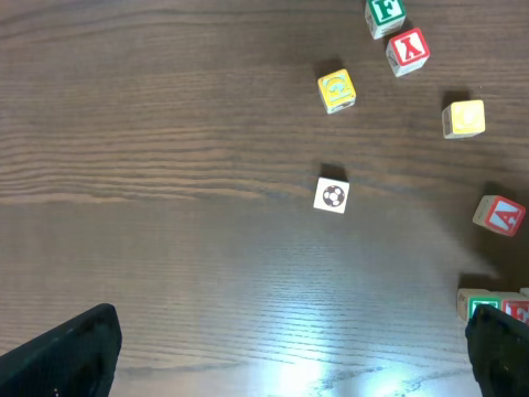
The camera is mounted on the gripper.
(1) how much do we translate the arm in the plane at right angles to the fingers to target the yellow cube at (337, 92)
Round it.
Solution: 5 cm right and 1 cm up, roughly.
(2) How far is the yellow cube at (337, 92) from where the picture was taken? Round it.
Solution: Approximately 35 cm.
